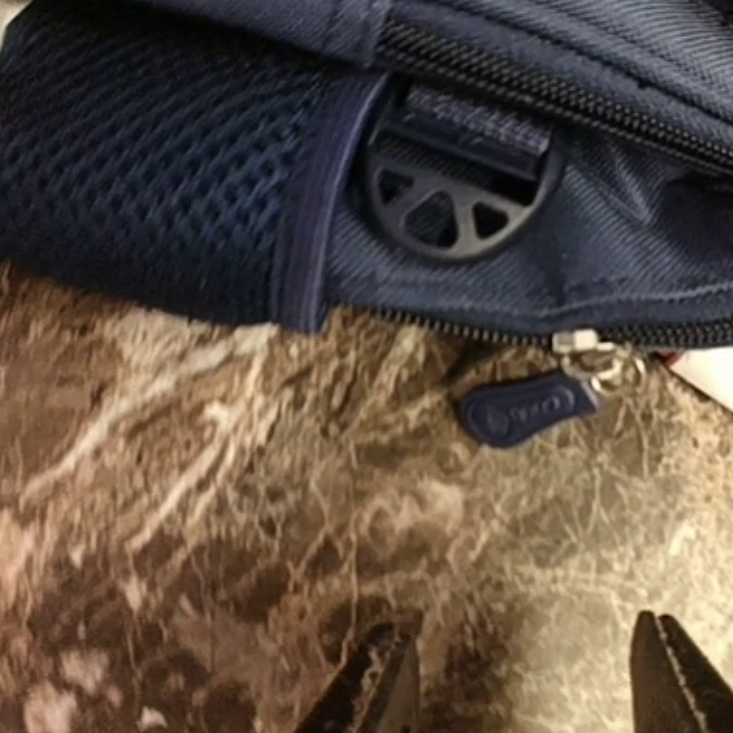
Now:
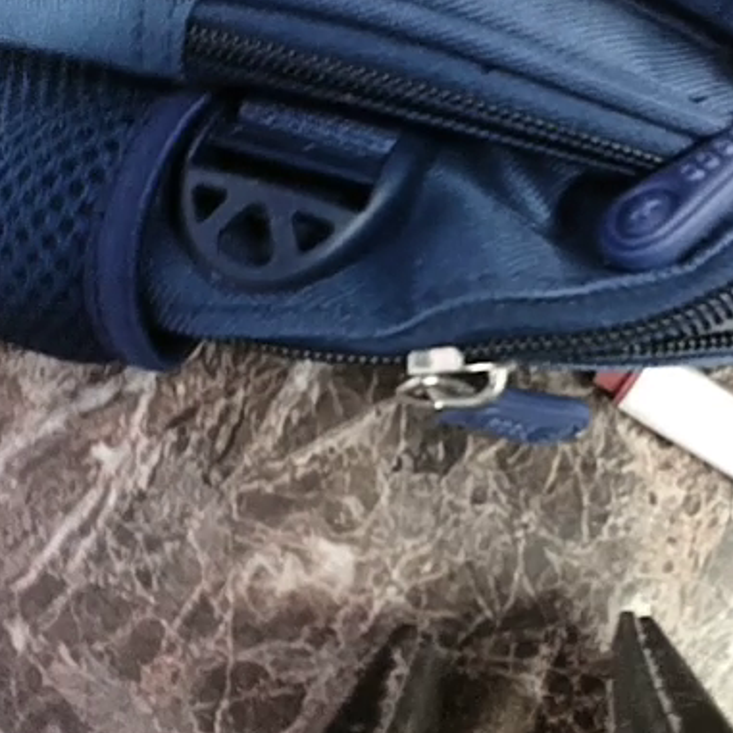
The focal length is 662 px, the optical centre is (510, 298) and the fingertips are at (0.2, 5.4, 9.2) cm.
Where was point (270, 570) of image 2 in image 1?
[389, 511]
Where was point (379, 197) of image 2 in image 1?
[540, 192]
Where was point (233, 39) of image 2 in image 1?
[430, 37]
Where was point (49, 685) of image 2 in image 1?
[170, 638]
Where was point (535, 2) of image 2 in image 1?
[676, 27]
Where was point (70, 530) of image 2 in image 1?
[187, 486]
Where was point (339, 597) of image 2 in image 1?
[451, 531]
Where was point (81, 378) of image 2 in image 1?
[189, 340]
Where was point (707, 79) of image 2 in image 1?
out of view
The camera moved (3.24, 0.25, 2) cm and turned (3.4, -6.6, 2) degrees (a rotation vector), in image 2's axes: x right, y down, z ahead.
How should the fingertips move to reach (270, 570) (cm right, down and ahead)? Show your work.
Match in image 1: (389, 511)
Lens distortion: too large to triangulate
Estimated depth ≈ 9.9 cm
Right of the camera ≈ -4.0 cm
Down from the camera ≈ 4.5 cm
Offset = (right, down, depth) − fingertips = (-4.0, 4.5, 9.9) − (0.2, 5.4, 9.2) = (-4.2, -0.9, 0.7) cm
Between the fingers? maybe
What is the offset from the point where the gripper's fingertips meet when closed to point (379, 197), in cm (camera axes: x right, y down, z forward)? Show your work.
Match in image 1: (540, 192)
Lens distortion: small
With the camera's turn undone = (540, 192) rotated by (-3.4, 6.6, -2) degrees = (614, 229)
Parallax in x = 614 − 379 = 235 px
Pixels from centre = 614 − 510 = 104 px
Depth = (focal length × move right − pixels from centre × move ahead) ÷ parallax = (662 × 3.24 − 104 × 2) ÷ 235 = (2144.88 − 208) ÷ 235 = 1936.88 ÷ 235 = 8.2 cm
Right of the camera = (x − centre x) × depth ÷ focal length = (379 − 510) × 8.2 ÷ 662 = -1.6 cm
Down from the camera = (y − centre y) × depth ÷ focal length = (197 − 298) × 8.2 ÷ 662 = -1.3 cm
Offset = (right, down, depth) − fingertips = (-1.6, -1.3, 8.2) − (0.2, 5.4, 9.2) = (-1.8, -6.7, -1.0) cm
Between the fingers? no
